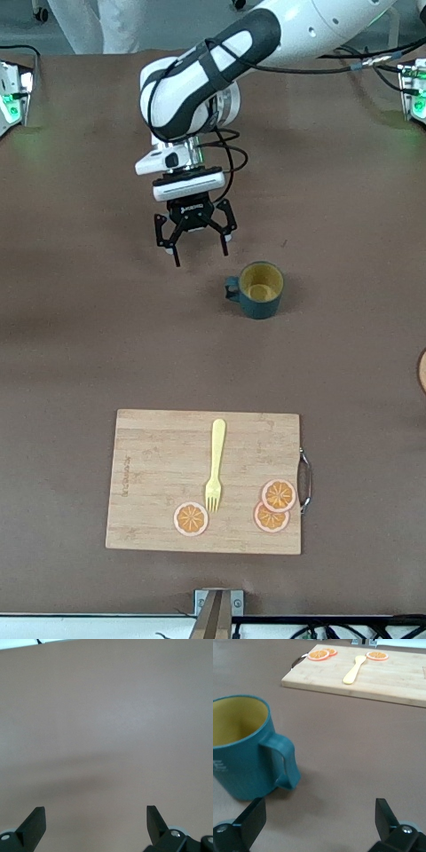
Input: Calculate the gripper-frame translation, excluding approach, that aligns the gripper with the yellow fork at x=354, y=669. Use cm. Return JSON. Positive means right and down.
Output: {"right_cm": 6.0, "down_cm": -19.7}
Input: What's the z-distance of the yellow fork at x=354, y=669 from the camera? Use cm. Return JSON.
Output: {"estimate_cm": 42.4}
